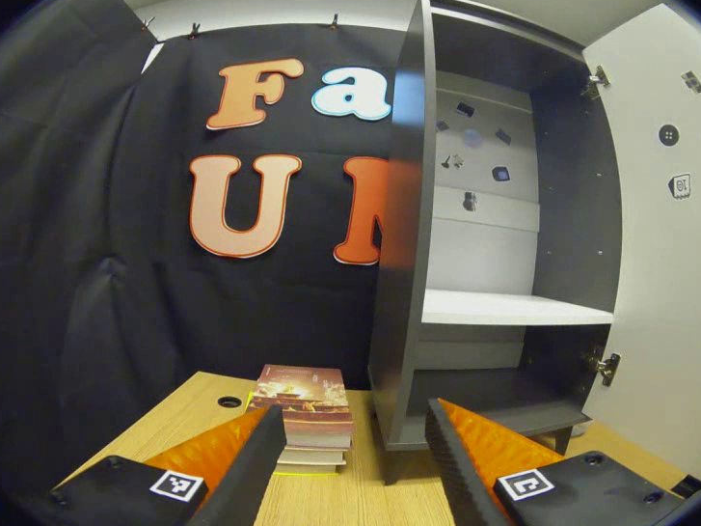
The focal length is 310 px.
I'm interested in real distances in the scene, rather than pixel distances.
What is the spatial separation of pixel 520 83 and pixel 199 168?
92.0 cm

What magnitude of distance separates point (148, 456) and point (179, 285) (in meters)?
0.573

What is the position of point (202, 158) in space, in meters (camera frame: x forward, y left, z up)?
(0.759, 0.420, 0.337)

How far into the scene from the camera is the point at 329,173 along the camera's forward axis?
2.503ft

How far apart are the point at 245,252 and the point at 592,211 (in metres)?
0.808

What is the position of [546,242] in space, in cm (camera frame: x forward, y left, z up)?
(59.9, -44.5, 5.4)

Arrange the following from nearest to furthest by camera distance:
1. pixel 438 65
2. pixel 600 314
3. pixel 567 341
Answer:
pixel 600 314 → pixel 567 341 → pixel 438 65

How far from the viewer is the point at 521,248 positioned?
0.631m

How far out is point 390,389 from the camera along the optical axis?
0.398 m

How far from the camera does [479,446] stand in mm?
95

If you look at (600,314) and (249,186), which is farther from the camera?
(249,186)

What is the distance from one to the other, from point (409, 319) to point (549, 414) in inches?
14.10

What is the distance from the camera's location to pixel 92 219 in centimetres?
65.7

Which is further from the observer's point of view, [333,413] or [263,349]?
[263,349]

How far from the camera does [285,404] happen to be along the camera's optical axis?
47.1cm

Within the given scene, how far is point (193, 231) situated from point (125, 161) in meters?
0.374

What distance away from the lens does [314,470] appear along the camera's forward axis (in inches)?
16.35

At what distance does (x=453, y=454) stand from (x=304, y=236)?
0.710m

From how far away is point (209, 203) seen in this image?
0.766m

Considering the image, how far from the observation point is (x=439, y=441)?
0.115 meters

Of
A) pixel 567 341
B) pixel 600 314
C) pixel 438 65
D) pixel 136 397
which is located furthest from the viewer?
pixel 136 397

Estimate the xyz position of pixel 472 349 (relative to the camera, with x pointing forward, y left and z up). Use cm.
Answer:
(63.5, -27.8, -22.3)
